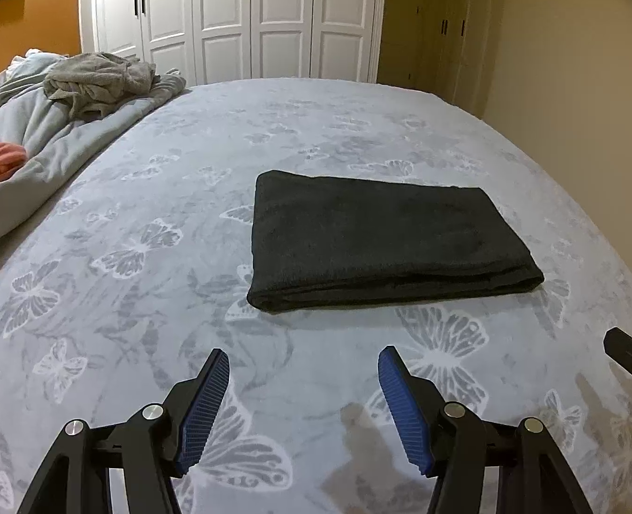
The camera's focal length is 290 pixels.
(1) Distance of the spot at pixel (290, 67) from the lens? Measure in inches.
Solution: 65
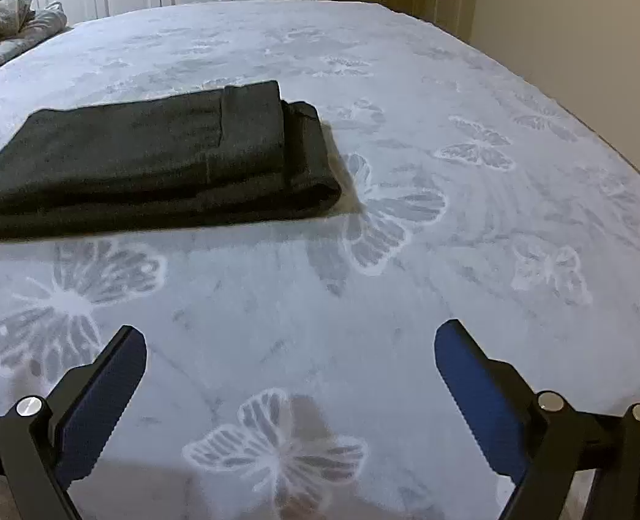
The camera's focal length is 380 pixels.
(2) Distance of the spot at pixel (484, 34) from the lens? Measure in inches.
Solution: 80
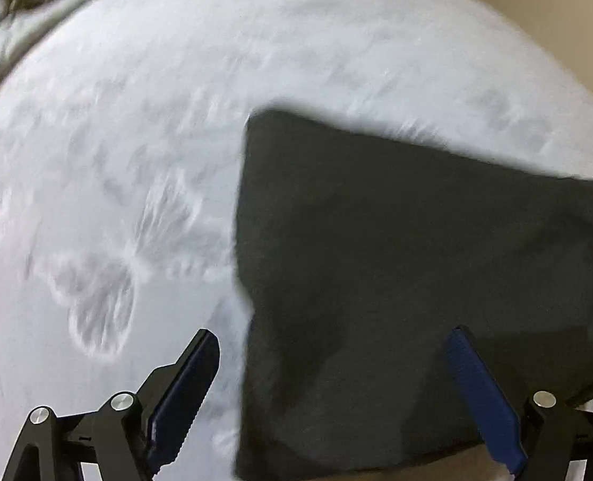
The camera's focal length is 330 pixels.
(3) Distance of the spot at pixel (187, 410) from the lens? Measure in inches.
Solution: 3
